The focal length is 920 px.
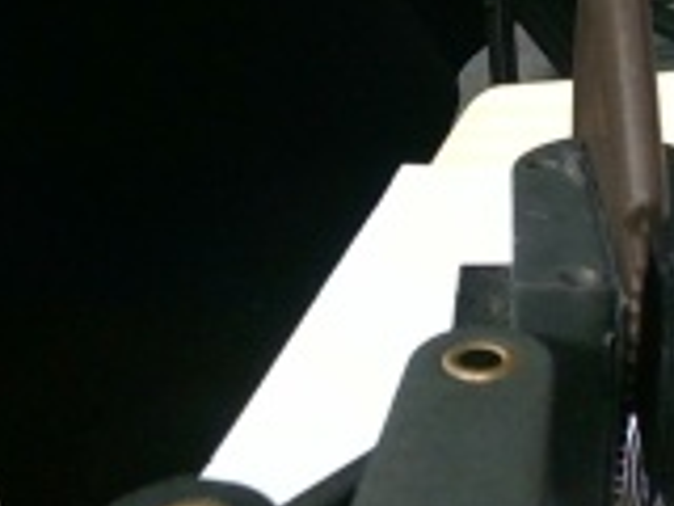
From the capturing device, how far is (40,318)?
4.212 ft

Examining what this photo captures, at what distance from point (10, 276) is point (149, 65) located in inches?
13.00

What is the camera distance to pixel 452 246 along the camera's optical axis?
58.5cm

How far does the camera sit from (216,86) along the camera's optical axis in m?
1.404

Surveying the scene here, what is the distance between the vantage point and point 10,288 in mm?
1259

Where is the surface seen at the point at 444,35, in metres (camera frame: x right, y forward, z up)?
(0.200, 1.687, 0.406)

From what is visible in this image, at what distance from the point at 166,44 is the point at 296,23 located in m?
0.230

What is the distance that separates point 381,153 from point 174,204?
15.74 inches

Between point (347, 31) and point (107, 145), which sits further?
point (347, 31)

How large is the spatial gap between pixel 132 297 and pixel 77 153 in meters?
0.211

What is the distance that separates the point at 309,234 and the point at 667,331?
1457mm

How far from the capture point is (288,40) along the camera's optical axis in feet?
4.844

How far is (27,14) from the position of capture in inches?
48.29

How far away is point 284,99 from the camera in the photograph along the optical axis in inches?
58.24

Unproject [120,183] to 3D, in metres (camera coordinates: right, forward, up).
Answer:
(-0.286, 1.330, 0.099)

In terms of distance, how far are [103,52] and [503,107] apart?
76.5cm

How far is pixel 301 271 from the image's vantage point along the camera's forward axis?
1.533 metres

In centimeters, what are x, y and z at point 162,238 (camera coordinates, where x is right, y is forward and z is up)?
(-23.8, 137.4, 2.5)

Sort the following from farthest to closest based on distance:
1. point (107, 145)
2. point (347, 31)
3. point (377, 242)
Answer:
point (347, 31), point (107, 145), point (377, 242)

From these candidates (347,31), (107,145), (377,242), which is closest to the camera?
(377,242)

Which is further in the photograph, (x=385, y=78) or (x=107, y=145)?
(x=385, y=78)

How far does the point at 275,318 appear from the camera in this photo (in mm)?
1509

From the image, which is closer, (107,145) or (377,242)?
(377,242)
